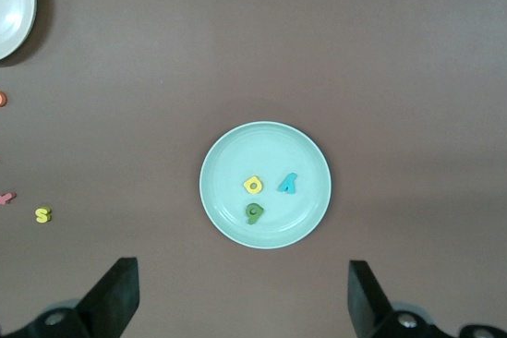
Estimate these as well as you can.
Quick check: fingertips to the green plate at pixel 226,164, along the approach axis, how far?
1. 161.7 inches
2. 33.7 inches
3. 73.8 inches
4. 15.4 inches

4. 15.4 inches

Sighting down the gripper, is the green plate at pixel 226,164 within 1 inch of that line?
1. No
2. Yes

1. No

